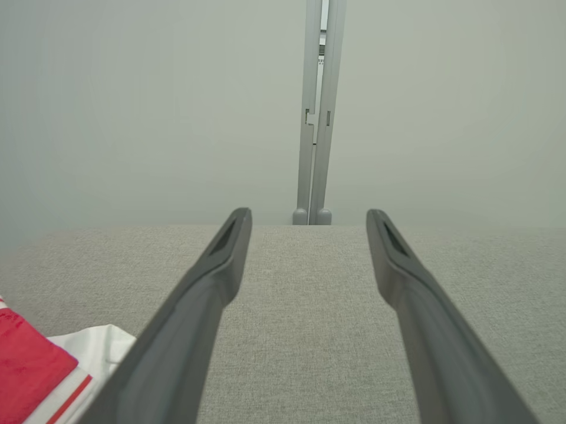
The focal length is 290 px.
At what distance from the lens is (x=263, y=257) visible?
36.9 centimetres

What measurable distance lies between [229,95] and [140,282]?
47.1 cm

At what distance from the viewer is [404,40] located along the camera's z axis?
605 millimetres

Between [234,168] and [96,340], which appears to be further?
[234,168]

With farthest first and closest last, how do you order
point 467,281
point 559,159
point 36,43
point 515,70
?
point 559,159
point 515,70
point 36,43
point 467,281

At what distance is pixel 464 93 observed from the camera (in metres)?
0.661

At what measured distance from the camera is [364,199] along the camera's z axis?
0.786 metres

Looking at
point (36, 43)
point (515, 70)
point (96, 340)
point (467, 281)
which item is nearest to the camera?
point (96, 340)

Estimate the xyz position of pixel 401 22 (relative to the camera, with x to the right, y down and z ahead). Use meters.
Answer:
(0.257, -0.415, 0.588)

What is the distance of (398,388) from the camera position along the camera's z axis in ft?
0.717

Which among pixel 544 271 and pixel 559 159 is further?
pixel 559 159

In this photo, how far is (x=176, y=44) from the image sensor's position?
1.948 ft

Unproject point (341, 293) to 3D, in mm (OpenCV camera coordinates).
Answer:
(64, 88, 310)

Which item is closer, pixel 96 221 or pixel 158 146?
pixel 158 146

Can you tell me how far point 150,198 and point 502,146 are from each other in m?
0.943

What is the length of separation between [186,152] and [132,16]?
11.50 inches

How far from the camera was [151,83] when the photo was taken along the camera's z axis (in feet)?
2.054

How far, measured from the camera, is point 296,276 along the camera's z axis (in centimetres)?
33.6

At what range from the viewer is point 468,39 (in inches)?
23.84

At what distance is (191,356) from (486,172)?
3.035ft

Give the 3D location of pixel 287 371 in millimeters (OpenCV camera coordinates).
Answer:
(4, 128, 233)

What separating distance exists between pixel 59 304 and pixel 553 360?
1.553ft

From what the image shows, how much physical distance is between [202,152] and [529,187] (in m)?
0.930
